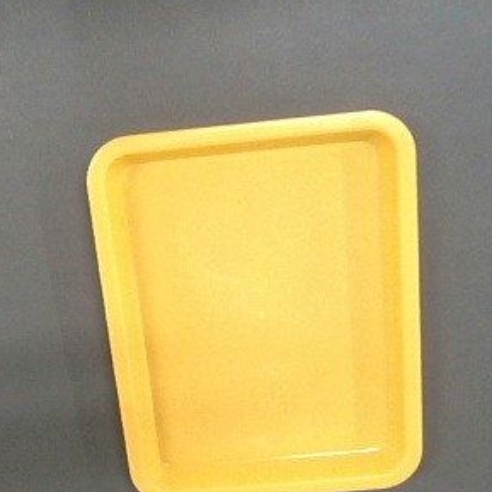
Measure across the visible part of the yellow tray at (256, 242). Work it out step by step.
True size ≈ 26.6 cm
Edges: (108, 325), (418, 295)
Size in the image = √((418 − 108)² + (325 − 295)²) = 311 px
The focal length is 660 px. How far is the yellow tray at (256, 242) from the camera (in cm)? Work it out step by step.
Depth = focal length × true size / size in the image = 660 × 26.6 / 311 = 56.5 cm
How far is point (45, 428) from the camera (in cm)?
62.8
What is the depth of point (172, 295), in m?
0.587
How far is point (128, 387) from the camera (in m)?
0.592
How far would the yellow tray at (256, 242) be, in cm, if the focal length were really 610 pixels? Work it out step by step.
Depth = focal length × true size / size in the image = 610 × 26.6 / 311 = 52.2 cm
